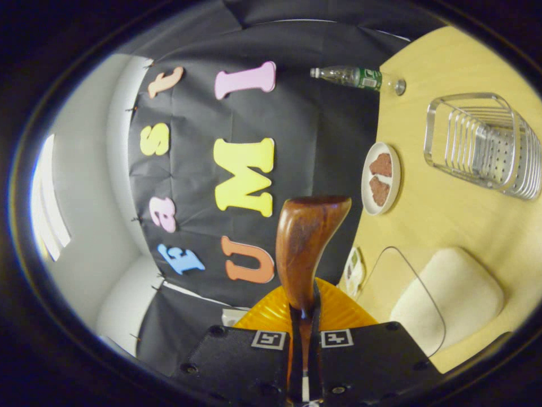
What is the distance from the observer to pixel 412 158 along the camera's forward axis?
0.957 ft

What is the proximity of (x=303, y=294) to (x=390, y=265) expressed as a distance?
1.274 ft

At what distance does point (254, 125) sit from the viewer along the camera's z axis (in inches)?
26.30

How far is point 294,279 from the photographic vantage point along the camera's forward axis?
0.283 ft

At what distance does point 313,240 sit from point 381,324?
59mm

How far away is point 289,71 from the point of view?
1.733 feet

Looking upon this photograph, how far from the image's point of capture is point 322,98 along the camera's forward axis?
1.789 feet

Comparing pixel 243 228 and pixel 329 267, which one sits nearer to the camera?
pixel 329 267

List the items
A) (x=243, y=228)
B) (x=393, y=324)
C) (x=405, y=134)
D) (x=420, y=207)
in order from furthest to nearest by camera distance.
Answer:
(x=243, y=228) > (x=405, y=134) > (x=420, y=207) > (x=393, y=324)

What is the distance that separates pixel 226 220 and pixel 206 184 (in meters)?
0.22

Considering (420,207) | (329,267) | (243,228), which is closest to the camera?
(420,207)

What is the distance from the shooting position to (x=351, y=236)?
70.3cm

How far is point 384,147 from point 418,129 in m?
0.14

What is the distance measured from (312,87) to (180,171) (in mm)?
765

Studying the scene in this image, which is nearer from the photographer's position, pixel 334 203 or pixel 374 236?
pixel 334 203

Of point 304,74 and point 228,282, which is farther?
point 228,282

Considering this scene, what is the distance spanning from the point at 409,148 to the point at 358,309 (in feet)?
1.32

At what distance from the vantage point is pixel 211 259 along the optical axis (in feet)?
3.12

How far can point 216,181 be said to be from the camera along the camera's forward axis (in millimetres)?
831

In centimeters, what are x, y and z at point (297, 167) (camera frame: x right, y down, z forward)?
(10.1, -15.8, 68.4)

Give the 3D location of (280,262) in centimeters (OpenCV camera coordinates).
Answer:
(0.4, 3.3, 8.6)

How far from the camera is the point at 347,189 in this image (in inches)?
25.74

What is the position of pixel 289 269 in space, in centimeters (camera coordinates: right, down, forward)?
(0.8, 3.7, 8.4)
